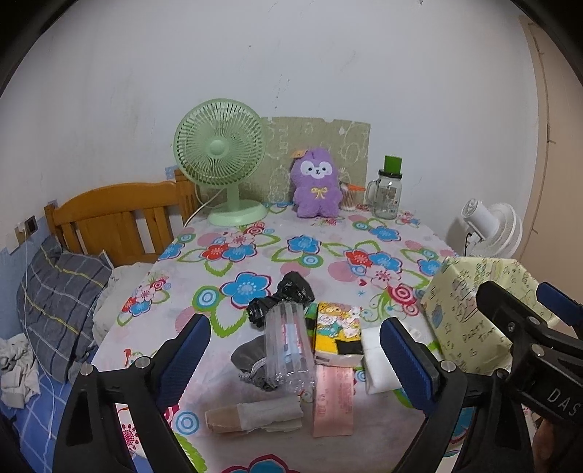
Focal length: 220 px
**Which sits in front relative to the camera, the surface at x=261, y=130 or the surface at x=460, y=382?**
The surface at x=460, y=382.

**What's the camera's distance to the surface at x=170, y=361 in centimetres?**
About 6.7 centimetres.

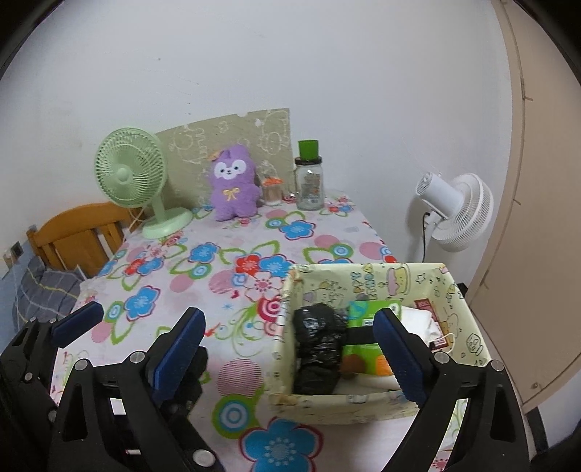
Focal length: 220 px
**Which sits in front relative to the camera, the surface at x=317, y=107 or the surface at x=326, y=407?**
The surface at x=326, y=407.

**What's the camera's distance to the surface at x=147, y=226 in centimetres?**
About 59.2 centimetres.

